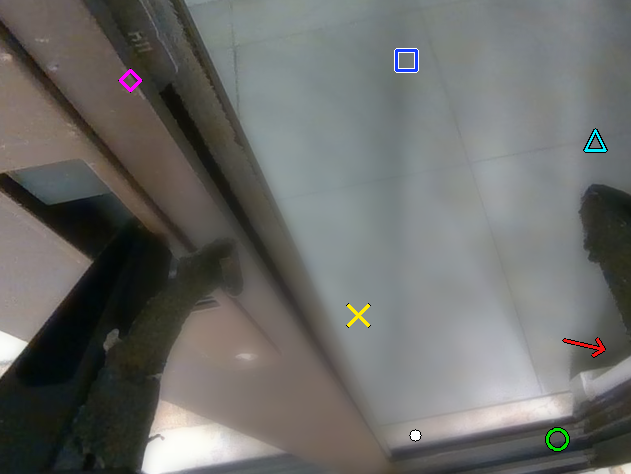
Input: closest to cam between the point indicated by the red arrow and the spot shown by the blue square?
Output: the point indicated by the red arrow
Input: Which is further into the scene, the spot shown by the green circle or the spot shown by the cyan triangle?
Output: the spot shown by the cyan triangle
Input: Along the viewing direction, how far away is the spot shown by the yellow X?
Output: 1308 mm
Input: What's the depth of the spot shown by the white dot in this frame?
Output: 1175 mm
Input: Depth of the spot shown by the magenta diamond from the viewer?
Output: 164 mm
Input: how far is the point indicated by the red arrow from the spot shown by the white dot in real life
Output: 477 mm
